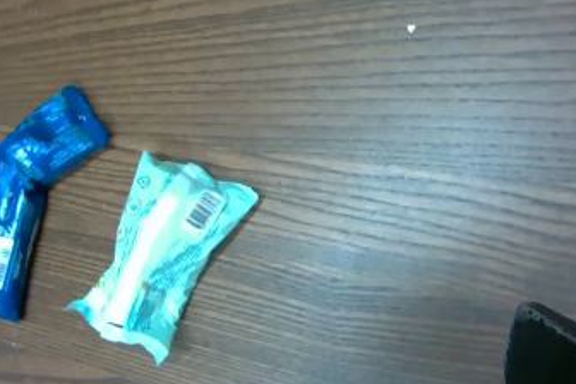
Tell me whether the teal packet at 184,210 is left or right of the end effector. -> left
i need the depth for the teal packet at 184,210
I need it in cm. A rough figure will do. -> 35
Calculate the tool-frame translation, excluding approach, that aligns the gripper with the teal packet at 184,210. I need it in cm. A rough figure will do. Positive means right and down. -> (-3, 12)
